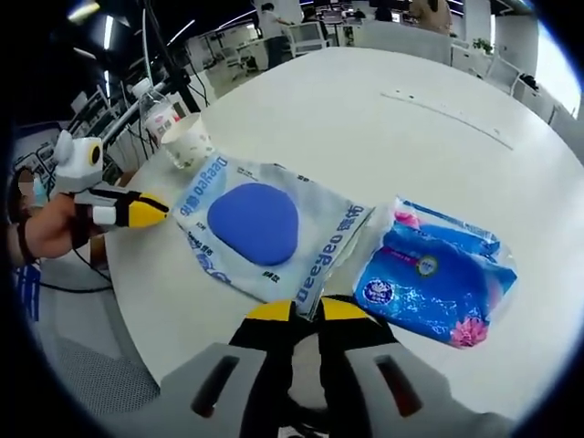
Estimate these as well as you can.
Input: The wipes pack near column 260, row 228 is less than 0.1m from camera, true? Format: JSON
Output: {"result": false}
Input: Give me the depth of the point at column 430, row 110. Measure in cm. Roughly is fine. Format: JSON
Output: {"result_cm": 25}
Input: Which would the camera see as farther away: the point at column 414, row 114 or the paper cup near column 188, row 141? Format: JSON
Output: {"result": "point at column 414, row 114"}
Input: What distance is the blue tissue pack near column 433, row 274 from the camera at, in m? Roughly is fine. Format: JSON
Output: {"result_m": 0.12}
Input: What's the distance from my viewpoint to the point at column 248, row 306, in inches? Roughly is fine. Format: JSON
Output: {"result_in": 6}
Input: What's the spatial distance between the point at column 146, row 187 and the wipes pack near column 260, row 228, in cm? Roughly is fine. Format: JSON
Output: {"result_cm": 31}
